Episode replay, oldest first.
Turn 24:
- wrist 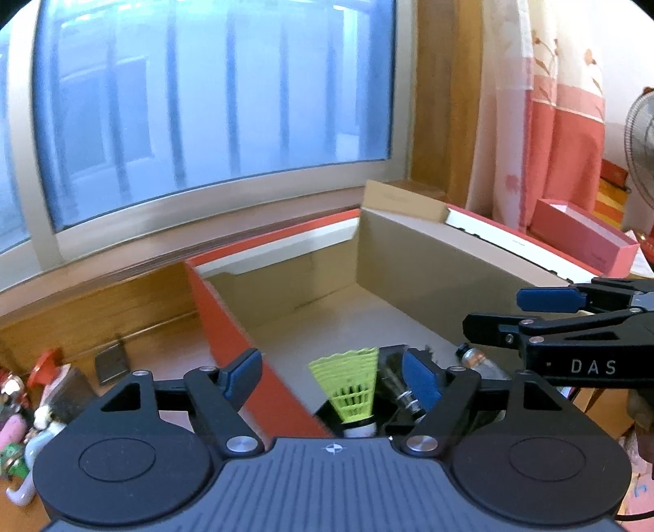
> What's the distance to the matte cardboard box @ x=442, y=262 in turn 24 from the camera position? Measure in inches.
13 in.
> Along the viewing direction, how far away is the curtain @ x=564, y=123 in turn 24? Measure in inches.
21 in.
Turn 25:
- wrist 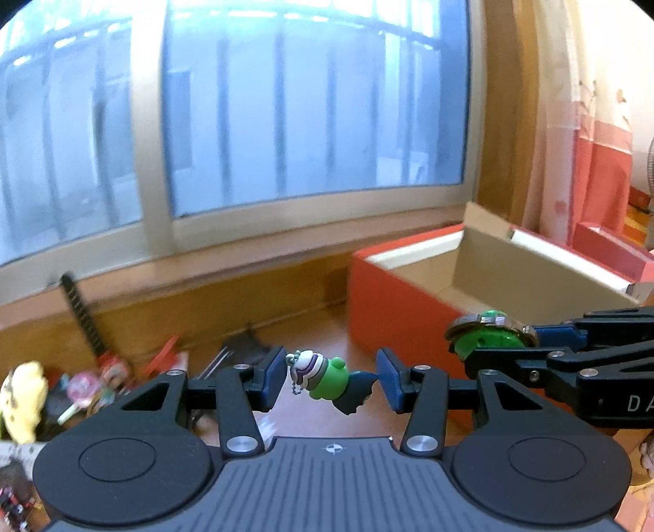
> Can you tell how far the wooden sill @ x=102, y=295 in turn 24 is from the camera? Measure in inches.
12 in.
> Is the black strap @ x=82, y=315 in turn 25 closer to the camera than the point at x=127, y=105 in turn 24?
Yes.
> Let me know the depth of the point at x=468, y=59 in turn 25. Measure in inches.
21 in.
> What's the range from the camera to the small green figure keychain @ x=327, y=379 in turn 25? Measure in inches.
6 in.
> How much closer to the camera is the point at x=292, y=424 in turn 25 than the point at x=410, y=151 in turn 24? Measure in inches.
14 in.
